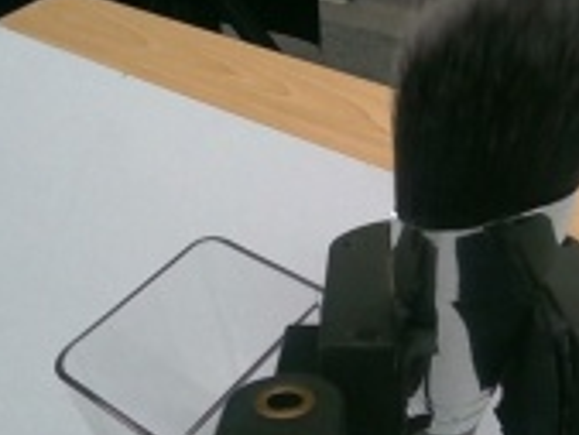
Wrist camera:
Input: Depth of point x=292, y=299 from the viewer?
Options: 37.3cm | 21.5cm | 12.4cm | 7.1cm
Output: 21.5cm
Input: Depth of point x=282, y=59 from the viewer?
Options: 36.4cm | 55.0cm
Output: 55.0cm
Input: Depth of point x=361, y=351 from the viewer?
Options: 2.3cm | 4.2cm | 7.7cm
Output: 7.7cm
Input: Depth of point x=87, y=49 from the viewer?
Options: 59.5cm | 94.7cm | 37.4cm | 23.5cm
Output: 59.5cm
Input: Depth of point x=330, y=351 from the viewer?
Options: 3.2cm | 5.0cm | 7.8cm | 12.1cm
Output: 7.8cm
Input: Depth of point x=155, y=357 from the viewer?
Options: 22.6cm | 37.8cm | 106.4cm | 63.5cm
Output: 22.6cm
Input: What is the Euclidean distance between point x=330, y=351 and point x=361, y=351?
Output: 0.3cm
